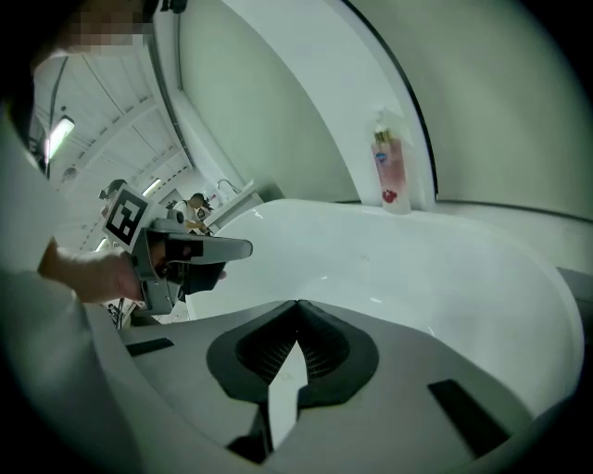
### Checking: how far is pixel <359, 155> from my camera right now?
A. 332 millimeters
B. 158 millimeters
A.

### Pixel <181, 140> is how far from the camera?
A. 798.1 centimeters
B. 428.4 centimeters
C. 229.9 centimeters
C.

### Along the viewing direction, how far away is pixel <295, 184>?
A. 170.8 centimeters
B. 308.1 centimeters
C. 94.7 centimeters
C.

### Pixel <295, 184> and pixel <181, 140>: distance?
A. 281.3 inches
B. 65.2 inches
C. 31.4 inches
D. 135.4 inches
D.

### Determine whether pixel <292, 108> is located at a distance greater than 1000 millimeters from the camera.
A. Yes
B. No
B.

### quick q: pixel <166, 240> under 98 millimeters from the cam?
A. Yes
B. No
B.

